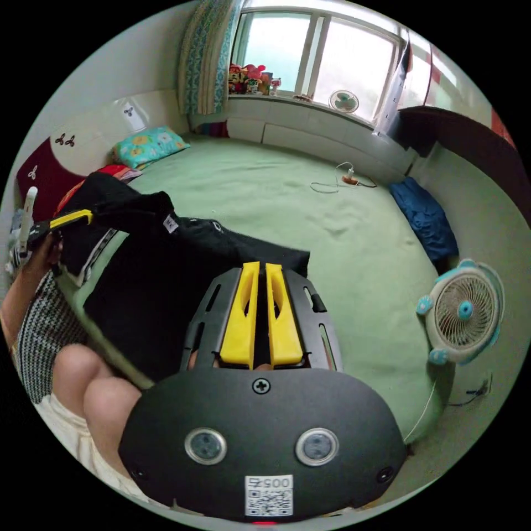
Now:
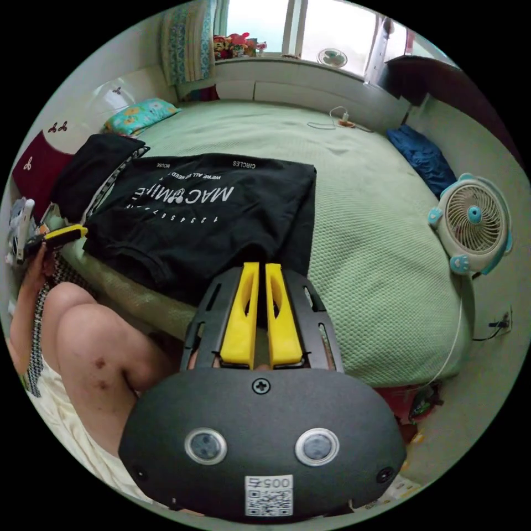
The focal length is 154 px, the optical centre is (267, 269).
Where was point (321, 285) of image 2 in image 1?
hidden
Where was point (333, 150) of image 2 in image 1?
[332, 231]
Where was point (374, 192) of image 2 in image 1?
[365, 291]
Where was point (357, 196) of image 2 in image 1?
[345, 304]
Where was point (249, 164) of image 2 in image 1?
hidden
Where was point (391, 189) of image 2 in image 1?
[385, 279]
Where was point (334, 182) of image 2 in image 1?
[325, 288]
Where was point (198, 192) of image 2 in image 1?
moved
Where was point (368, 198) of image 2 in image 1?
[356, 302]
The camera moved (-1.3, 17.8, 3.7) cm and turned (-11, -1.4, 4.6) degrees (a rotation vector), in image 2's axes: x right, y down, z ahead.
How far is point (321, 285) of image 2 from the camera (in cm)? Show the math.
Match in image 1: hidden, so can't triangulate
Depth by eye ~ 23.3 cm
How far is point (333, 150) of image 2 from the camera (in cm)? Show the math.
Match in image 1: (332, 231)
Lens distortion: too large to triangulate
Depth by eye ~ 42.3 cm
